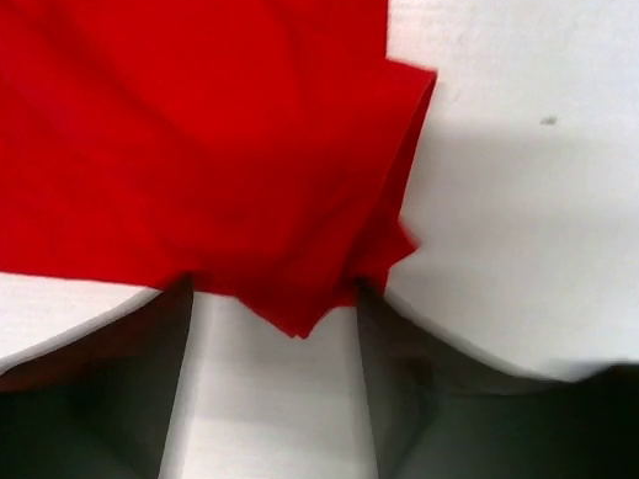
front-most of the spot at (x=145, y=51), the spot at (x=229, y=358):
The spot at (x=145, y=51).
camera range to the spot at (x=196, y=136):
15.5 cm.
the spot at (x=121, y=302) / the spot at (x=334, y=57) distance:
11.9 cm.
distance from camera to the spot at (x=121, y=302):
18.2 cm.
nearest to cam (the spot at (x=38, y=259)|the spot at (x=321, y=108)):
The spot at (x=321, y=108).
the spot at (x=334, y=57) distance from viewpoint:
14.5 cm.
